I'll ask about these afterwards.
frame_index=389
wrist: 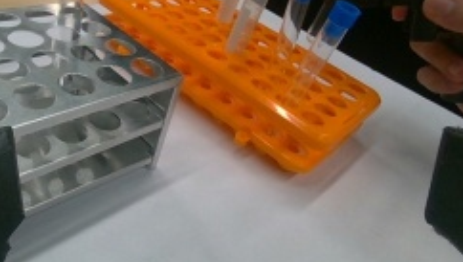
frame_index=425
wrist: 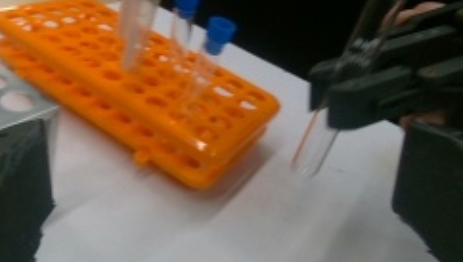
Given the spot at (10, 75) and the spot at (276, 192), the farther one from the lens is the spot at (276, 192).
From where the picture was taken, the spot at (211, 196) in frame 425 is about 31.6 cm away.
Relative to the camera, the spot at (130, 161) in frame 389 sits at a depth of 25.6 cm.
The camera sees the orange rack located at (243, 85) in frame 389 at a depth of 30.8 cm.
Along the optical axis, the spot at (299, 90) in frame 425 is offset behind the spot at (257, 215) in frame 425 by 20.6 cm.
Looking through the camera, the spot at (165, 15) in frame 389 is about 36.0 cm away.
